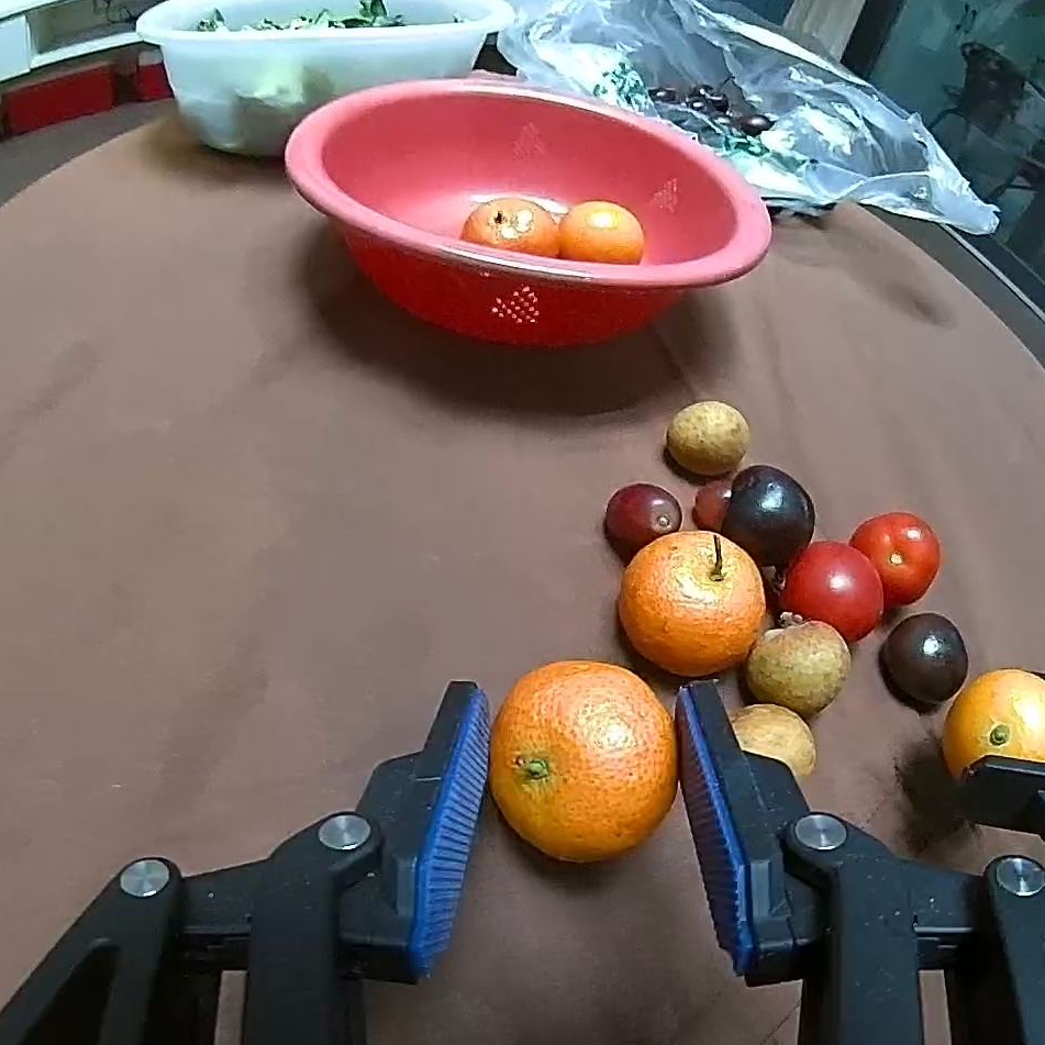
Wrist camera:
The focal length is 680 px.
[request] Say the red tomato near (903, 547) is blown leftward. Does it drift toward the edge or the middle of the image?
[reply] the middle
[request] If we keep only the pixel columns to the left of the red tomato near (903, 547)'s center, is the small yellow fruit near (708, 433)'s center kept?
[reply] yes
